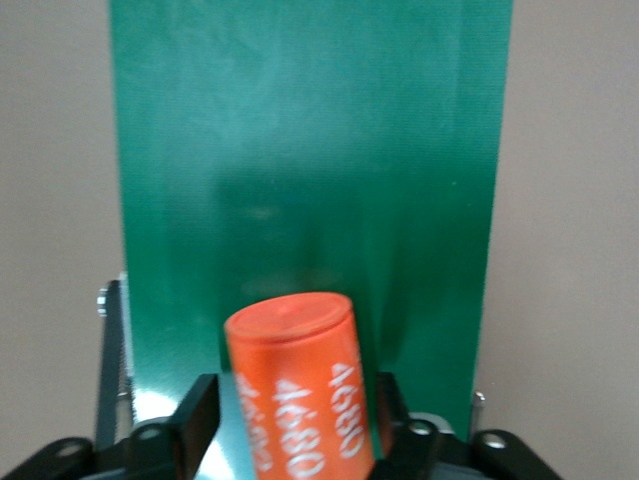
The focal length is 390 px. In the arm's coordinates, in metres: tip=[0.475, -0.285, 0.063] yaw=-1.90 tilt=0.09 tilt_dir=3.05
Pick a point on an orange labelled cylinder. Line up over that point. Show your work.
Orange labelled cylinder: pixel (294, 349)
Where the gripper would land: (298, 390)
Gap right in the picture ≈ 0.002 m
Gap up in the picture ≈ 0.035 m
Picture right, in the arm's axes = (cos(yaw), sin(yaw)) = (cos(-1.90), sin(-1.90)) = (-0.323, -0.946)
Picture up, in the arm's axes = (-sin(yaw), cos(yaw)) = (0.946, -0.323)
Move = gap right × picture right + gap up × picture up = 0.002 × (-0.323, -0.946) + 0.035 × (0.946, -0.323) = (0.032, -0.013) m
Goal = tip + move = (0.475, -0.285) + (0.032, -0.013) = (0.507, -0.298) m
Length of the move = √(0.032² + (-0.013)²) = 0.035 m
Already lined up (within 0.02 m)? 0.035 ≥ 0.02, so no
